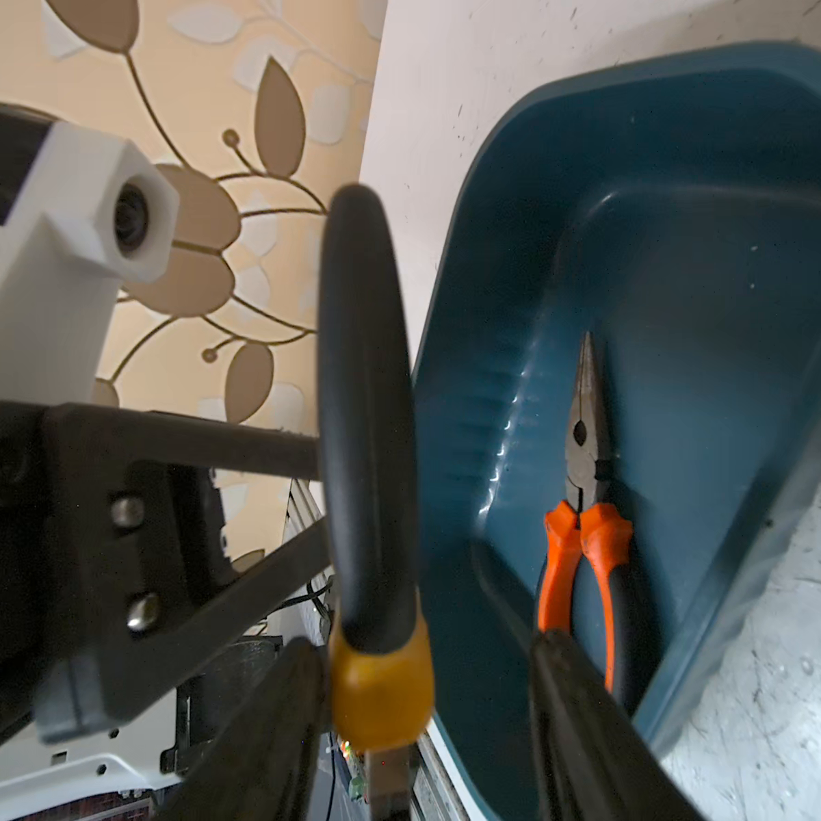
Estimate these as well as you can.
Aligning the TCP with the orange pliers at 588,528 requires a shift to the right.
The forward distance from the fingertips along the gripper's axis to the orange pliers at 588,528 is 0.092m.
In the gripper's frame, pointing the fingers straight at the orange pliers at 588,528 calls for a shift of 0.067m to the right and 0.044m down.
